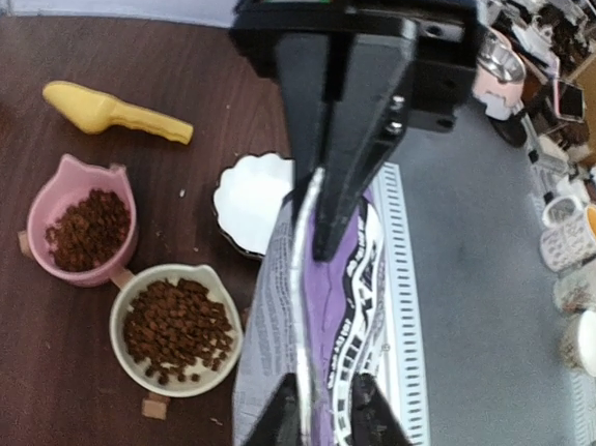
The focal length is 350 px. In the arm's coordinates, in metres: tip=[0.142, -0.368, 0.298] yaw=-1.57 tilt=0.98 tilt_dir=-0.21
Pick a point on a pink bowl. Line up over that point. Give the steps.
Pink bowl: pixel (69, 186)
Where the gripper would land: (248, 389)
Error right in the image ≈ -0.233 m
Error up in the image ≈ 0.183 m
Image right, in the arm's axes = (cos(yaw), sin(yaw)) = (cos(-1.57), sin(-1.57)) = (0.001, -1.000)
Image up, in the arm's axes = (-sin(yaw), cos(yaw)) = (1.000, 0.001)
Move = error right · image right + error up · image up = -0.233 · (0.001, -1.000) + 0.183 · (1.000, 0.001) = (0.183, 0.233) m
Goal = tip + move = (0.142, -0.368) + (0.183, 0.233) = (0.325, -0.135) m
Length of the move = √(0.183² + 0.233²) = 0.296 m
Lined up before moving (within 0.02 m)? 0.296 ≥ 0.02, so no
